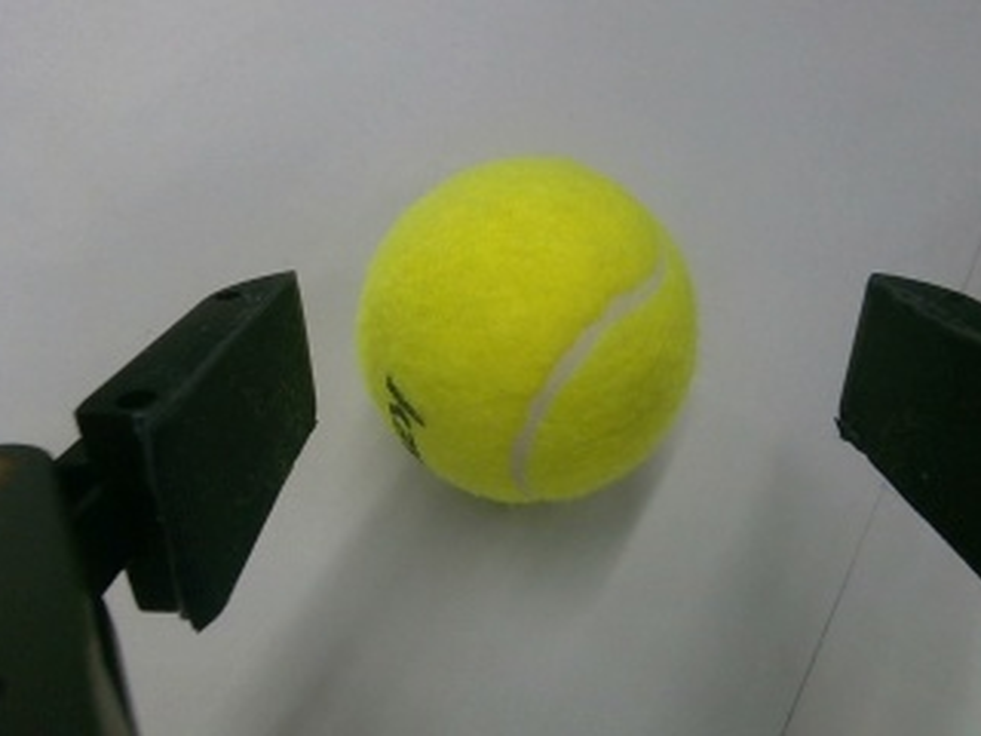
range to the yellow tennis ball	4 inches.
